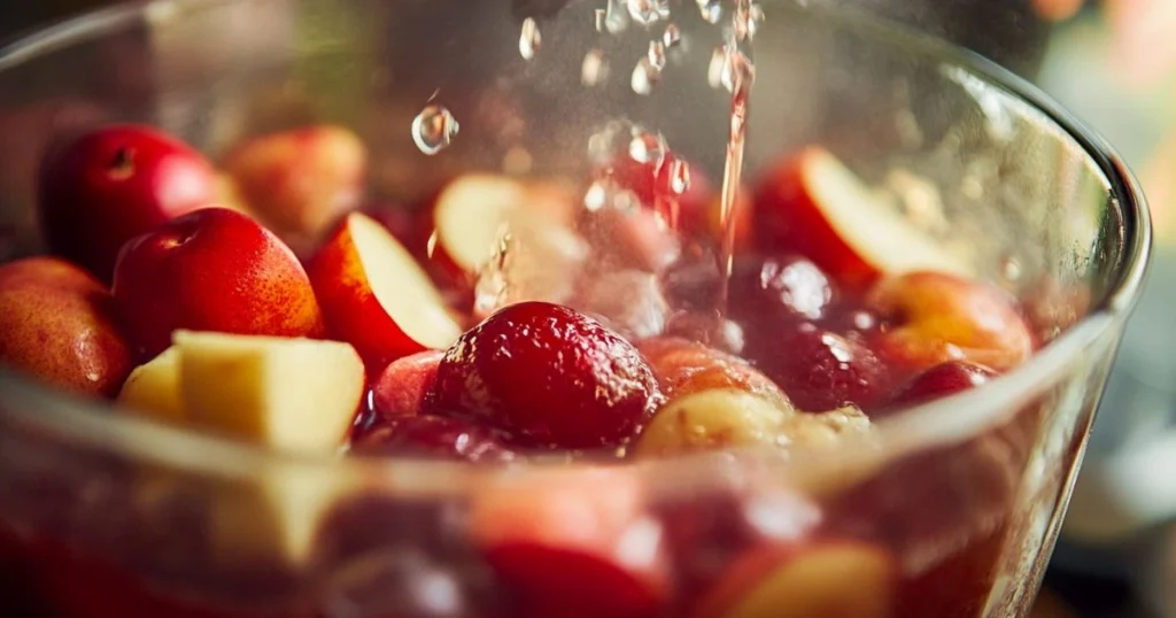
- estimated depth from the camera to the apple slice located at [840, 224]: 14.9 inches
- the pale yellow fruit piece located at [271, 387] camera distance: 10.3 inches
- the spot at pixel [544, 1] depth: 14.5 inches
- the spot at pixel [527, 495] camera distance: 8.9 inches
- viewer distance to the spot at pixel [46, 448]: 9.2 inches
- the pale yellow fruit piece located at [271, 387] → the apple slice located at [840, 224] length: 5.9 inches
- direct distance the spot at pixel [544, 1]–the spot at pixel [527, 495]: 6.4 inches
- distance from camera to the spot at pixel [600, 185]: 15.1 inches
